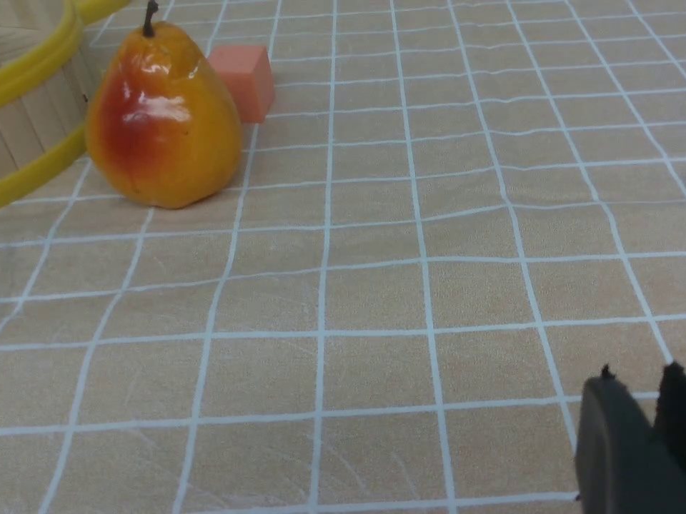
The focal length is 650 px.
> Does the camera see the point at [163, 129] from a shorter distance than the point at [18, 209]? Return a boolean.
true
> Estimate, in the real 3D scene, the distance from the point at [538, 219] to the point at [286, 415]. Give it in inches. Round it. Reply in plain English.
Measured point to point, the point at [538, 219] and the point at [286, 415] are 6 inches apart.
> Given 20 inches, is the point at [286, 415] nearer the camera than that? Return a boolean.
true
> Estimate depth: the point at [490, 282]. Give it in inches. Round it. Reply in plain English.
From the lens, the point at [490, 282] is about 12 inches away.
